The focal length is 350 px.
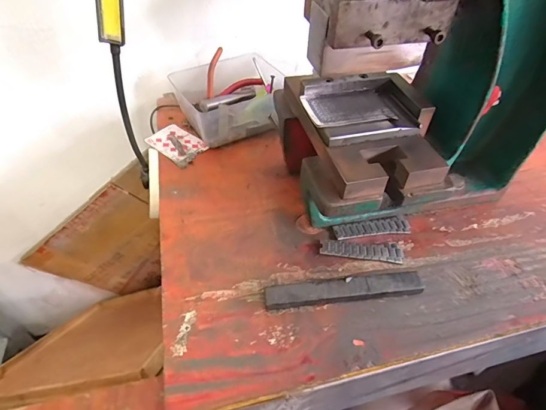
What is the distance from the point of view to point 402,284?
33.2 cm

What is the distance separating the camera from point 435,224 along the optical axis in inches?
15.95

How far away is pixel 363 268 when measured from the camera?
359 millimetres

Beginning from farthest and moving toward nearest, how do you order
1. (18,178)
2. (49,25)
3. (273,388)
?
(18,178) → (49,25) → (273,388)

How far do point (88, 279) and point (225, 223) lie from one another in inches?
25.59

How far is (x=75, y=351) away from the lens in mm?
722

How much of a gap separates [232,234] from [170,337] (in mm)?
128

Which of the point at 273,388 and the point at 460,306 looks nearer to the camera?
the point at 273,388

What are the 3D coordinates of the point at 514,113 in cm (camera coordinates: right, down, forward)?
(34.1, -12.9, 49.0)

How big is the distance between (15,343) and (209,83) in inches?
36.99

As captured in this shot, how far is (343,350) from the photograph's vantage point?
298 mm

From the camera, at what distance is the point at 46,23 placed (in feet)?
1.657

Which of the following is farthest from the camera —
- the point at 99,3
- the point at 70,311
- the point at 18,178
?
the point at 70,311

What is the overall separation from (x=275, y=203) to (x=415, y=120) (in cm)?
18.1

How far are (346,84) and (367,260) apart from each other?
18.9 centimetres

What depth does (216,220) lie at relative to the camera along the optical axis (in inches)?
15.88

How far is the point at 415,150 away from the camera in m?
0.331

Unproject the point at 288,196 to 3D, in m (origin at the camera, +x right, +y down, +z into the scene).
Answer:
(0.019, -0.011, 0.438)

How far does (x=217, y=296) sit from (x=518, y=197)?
1.273ft

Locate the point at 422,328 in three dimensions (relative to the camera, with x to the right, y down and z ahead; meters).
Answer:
(0.135, 0.112, 0.315)

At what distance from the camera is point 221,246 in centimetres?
38.1

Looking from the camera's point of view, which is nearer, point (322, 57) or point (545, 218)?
point (322, 57)

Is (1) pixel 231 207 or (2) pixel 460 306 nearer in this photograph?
(2) pixel 460 306
